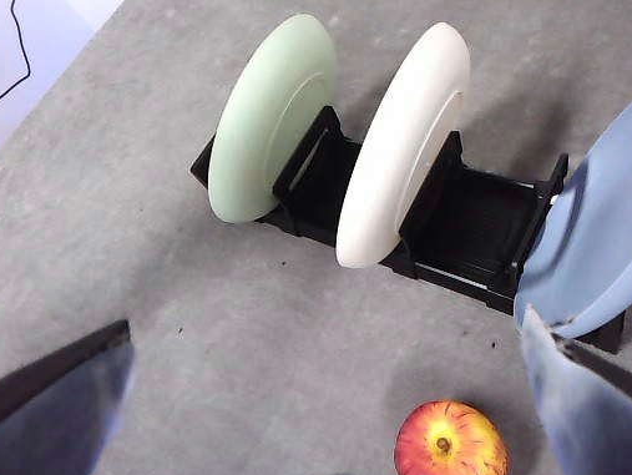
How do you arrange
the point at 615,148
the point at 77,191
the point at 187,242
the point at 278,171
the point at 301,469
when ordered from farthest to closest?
the point at 77,191, the point at 187,242, the point at 278,171, the point at 301,469, the point at 615,148

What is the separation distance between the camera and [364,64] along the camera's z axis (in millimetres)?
658

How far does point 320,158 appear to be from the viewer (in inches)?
22.30

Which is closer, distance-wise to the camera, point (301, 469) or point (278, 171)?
point (301, 469)

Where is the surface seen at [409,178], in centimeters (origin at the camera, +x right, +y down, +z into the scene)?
(6.4, -4.0, 38.2)

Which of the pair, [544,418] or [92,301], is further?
[92,301]

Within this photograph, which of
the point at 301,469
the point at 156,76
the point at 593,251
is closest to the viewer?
the point at 593,251

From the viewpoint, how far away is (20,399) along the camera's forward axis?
0.299 feet

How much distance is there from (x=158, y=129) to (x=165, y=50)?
157mm

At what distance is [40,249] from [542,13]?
0.643 meters

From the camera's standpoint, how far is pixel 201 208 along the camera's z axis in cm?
64.0

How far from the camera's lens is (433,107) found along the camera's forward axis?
1.188ft

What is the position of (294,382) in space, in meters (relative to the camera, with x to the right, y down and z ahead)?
(-0.018, 0.126, 0.491)

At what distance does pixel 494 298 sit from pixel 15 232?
1.985ft

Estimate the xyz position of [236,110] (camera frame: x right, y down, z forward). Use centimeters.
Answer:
(-6.0, -9.6, 42.5)

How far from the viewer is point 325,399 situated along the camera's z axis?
0.472 metres

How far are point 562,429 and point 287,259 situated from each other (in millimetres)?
455

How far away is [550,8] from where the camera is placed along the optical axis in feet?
1.949

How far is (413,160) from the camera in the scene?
14.46 inches

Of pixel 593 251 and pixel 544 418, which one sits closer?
pixel 544 418

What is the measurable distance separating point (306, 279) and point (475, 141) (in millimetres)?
215

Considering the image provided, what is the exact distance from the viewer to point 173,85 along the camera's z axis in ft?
2.537

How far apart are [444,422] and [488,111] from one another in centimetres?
32.3
